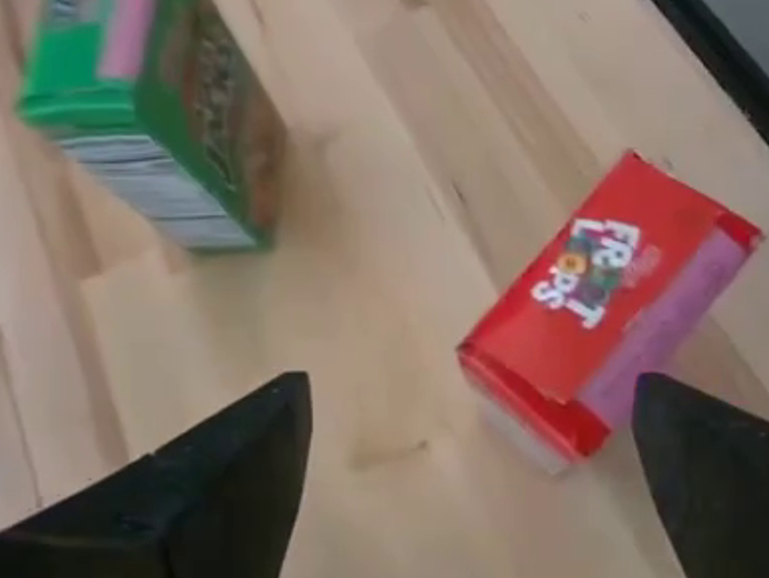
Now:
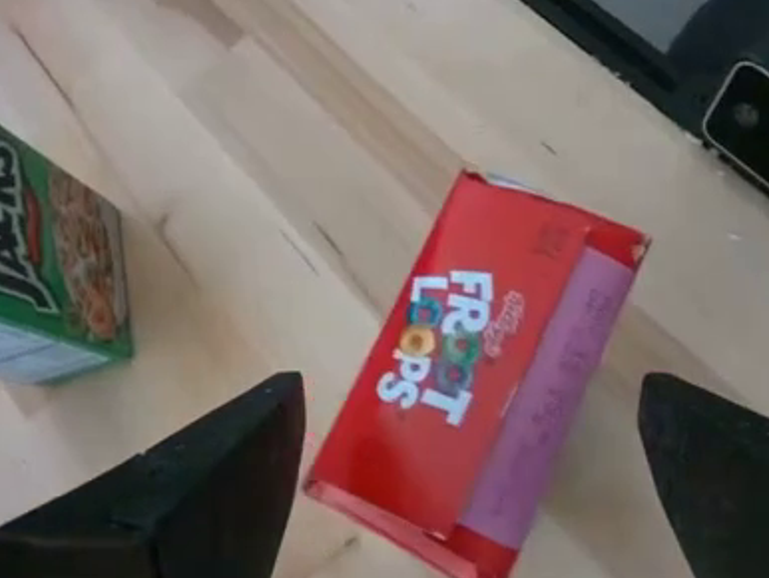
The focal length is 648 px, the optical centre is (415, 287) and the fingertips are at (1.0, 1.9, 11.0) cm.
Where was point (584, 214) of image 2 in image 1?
[717, 205]
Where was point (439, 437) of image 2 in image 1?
[574, 334]
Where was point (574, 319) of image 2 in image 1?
[694, 278]
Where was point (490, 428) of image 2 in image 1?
[614, 336]
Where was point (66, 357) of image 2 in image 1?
[225, 232]
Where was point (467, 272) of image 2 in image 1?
[619, 223]
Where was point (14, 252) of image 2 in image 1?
[220, 133]
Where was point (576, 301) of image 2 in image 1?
[699, 265]
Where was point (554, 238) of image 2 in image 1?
[693, 214]
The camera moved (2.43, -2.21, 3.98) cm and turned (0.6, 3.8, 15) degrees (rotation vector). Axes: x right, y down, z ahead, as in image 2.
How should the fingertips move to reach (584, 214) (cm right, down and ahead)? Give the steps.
Match in image 1: (717, 205)
Lens distortion: small
With the camera's turn undone = (717, 205) rotated by (-0.6, -3.8, -15) degrees = (637, 146)
Disparity in y = 146 - 214 = -68 px
Pixels from centre = 146 - 287 = -141 px
Depth = (focal length * move down - pixels from centre * move ahead) / disparity = (648 * (-2.21) - (-141) * 3.98) / (-68) = (-1432.08 - (-561.18)) / (-68) = -870.9 / (-68) = 12.8 cm
Right of the camera = (x - centre x) * depth / focal length = (584 - 415) * 12.8 / 648 = 3.3 cm
Down from the camera = (y - centre y) * depth / focal length = (214 - 287) * 12.8 / 648 = -1.4 cm
Offset = (right, down, depth) - fingertips = (3.3, -1.4, 12.8) - (1.0, 1.9, 11.0) = (2.3, -3.3, 1.8) cm
Is that point where the fingertips would close? no
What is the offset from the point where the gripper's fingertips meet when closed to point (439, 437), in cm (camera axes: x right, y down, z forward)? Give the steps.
Match in image 1: (574, 334)
Lens distortion: small
With the camera's turn undone = (574, 334) rotated by (-0.6, -3.8, -15) degrees = (537, 303)
Disparity in y = 303 - 437 = -134 px
Pixels from centre = 303 - 287 = 16 px
Depth = (focal length * move down - pixels from centre * move ahead) / disparity = (648 * (-2.21) - 16 * 3.98) / (-134) = (-1432.08 - 63.68) / (-134) = -1495.76 / (-134) = 11.2 cm
Right of the camera = (x - centre x) * depth / focal length = (439 - 415) * 11.2 / 648 = 0.4 cm
Down from the camera = (y - centre y) * depth / focal length = (437 - 287) * 11.2 / 648 = 2.6 cm
Offset = (right, down, depth) - fingertips = (0.4, 2.6, 11.2) - (1.0, 1.9, 11.0) = (-0.6, 0.7, 0.2) cm
Is that point where the fingertips would close? yes
